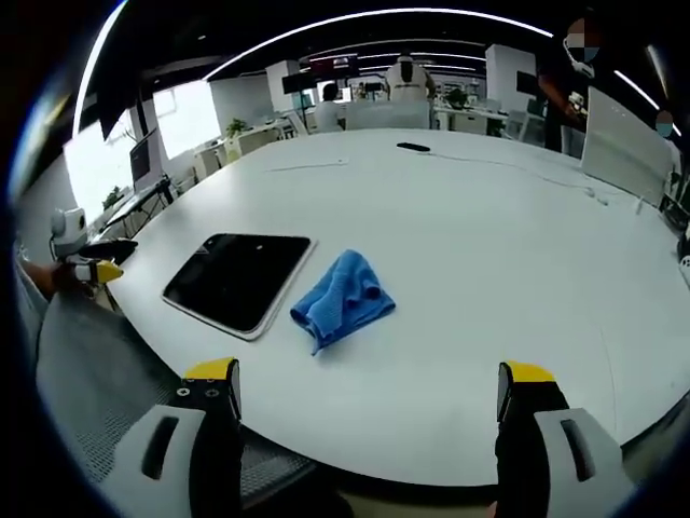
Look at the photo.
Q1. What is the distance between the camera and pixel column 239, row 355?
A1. It's about 185 mm away.

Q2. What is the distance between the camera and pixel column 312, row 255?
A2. It's about 281 mm away.

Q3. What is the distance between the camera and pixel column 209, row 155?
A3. It's about 2935 mm away.

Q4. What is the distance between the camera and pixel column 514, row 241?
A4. It's about 260 mm away.

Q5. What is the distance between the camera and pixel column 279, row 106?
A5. It's about 4199 mm away.

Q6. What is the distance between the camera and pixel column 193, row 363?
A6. It's about 177 mm away.

